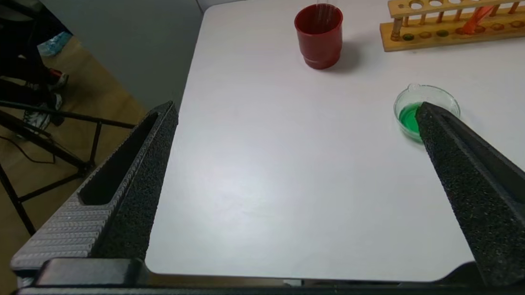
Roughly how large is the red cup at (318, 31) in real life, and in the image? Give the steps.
True size ≈ 11.4 cm
Opposite edges: (318, 4), (318, 69)
Size in the image = 69 − 4 = 65 px
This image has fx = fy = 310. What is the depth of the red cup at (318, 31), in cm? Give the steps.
Distance = focal length × true size ÷ size in the image = 310 × 11.4 ÷ 65 = 54.4 cm
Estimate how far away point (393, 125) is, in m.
0.485
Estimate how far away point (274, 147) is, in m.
0.508
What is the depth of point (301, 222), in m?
0.436
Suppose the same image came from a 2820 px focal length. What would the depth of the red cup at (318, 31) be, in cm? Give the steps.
Distance = focal length × true size ÷ size in the image = 2820 × 11.4 ÷ 65 = 494.6 cm
